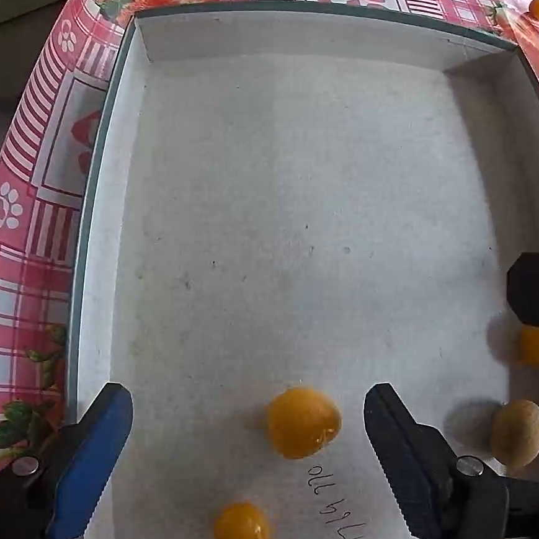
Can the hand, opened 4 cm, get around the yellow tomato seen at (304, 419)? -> Yes
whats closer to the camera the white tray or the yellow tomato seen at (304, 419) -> The yellow tomato
